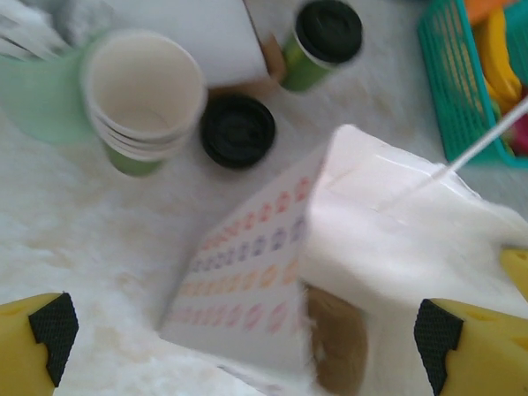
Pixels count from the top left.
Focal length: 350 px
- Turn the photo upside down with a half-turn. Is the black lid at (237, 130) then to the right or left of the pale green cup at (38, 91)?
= left
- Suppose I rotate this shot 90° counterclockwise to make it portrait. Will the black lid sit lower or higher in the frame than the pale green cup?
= higher
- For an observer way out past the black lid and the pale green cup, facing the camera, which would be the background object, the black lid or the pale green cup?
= the pale green cup
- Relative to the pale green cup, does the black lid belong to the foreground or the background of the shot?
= the background
